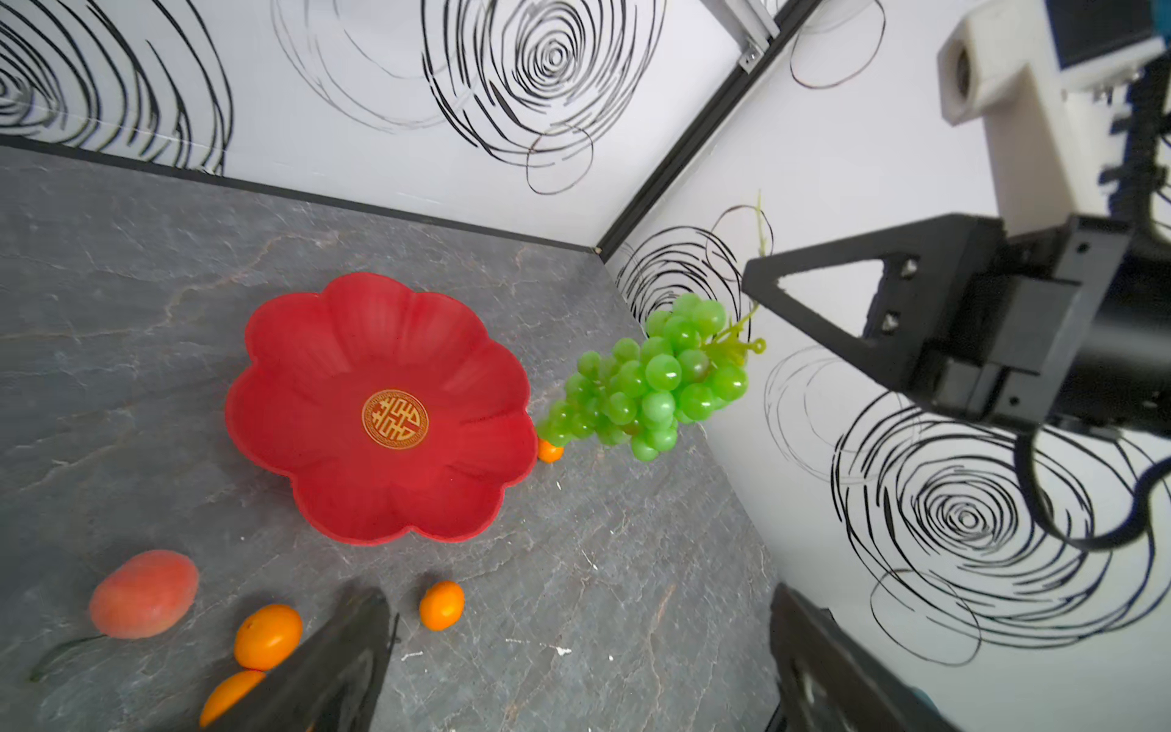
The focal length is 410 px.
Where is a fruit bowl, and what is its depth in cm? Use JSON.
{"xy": [380, 355], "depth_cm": 41.9}
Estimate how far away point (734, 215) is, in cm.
70.7
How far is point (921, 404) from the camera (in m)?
0.157
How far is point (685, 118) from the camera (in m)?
0.705
